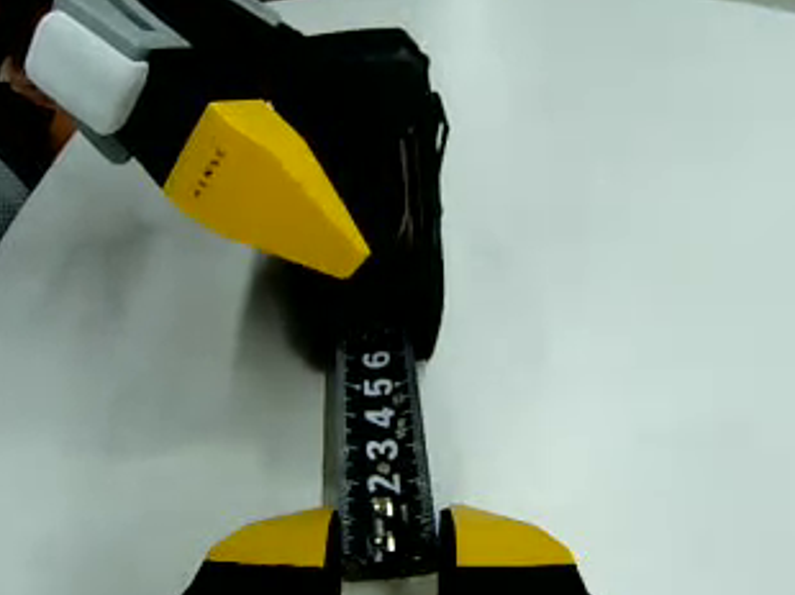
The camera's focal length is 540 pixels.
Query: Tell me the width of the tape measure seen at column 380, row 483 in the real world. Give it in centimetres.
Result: I'd estimate 2.1cm.
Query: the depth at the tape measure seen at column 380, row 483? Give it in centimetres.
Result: Around 11.8cm.
